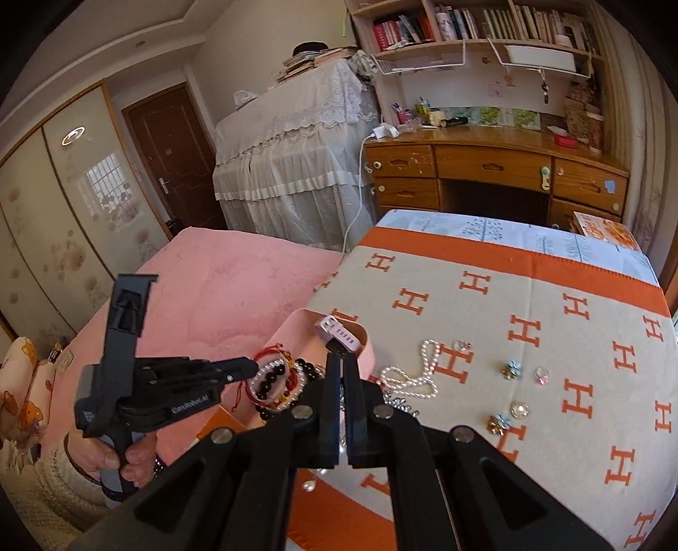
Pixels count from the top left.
(1) Determine whether pixel x=384, y=509 or pixel x=287, y=113 is closer to the camera.
Solution: Pixel x=384, y=509
(2) Say whether pixel x=247, y=206 is located less than 0.8 metres from the camera that shot this. Write 1 for yes and 0 for no.
Solution: 0
(3) From where the camera stands, is pixel x=239, y=354 or pixel x=391, y=300 closer?
Solution: Pixel x=391, y=300
(4) please estimate depth for pixel x=491, y=119
Round it.
Solution: 1.01 metres
(5) Give me the range from the camera to pixel x=548, y=410. Round it.
Solution: 0.19 metres
(6) Roughly how far is pixel x=247, y=206 from pixel x=548, y=410 in the actual scene? Round it.
Solution: 2.05 metres
